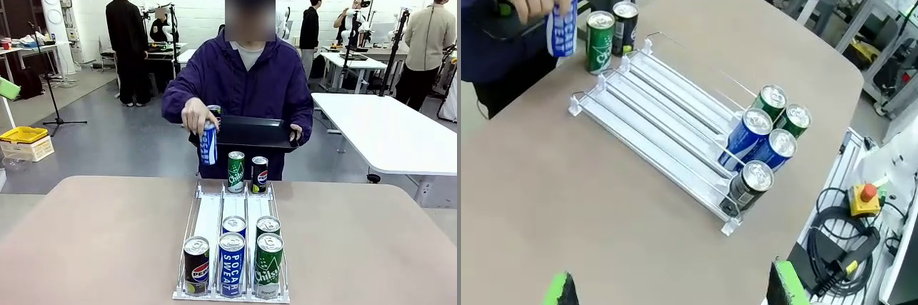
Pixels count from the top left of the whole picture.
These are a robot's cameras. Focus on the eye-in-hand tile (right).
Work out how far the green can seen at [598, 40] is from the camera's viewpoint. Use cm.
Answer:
~62.4 centimeters
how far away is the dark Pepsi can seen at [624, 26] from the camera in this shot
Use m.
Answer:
~0.659 meters
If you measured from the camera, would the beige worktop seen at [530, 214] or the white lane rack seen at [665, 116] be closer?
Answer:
The beige worktop
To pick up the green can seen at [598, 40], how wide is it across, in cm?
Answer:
~4.9 centimeters
